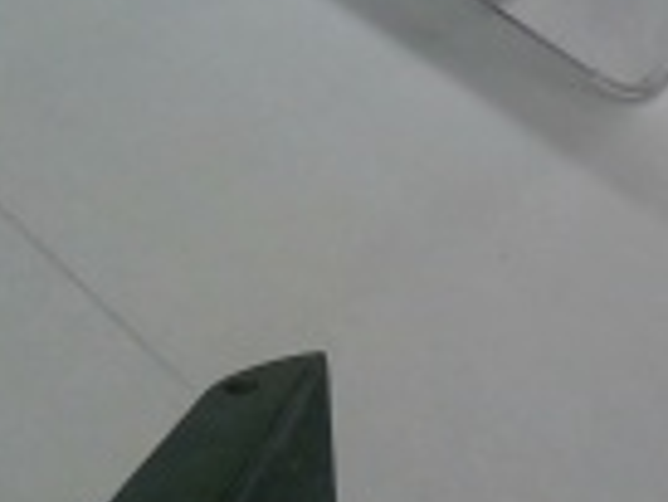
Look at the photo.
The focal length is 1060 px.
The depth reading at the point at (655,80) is 22 cm.
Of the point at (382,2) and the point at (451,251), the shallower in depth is the point at (451,251).
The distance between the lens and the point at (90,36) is 25 cm.
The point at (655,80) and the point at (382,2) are 6 cm apart.
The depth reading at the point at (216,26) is 25 cm.
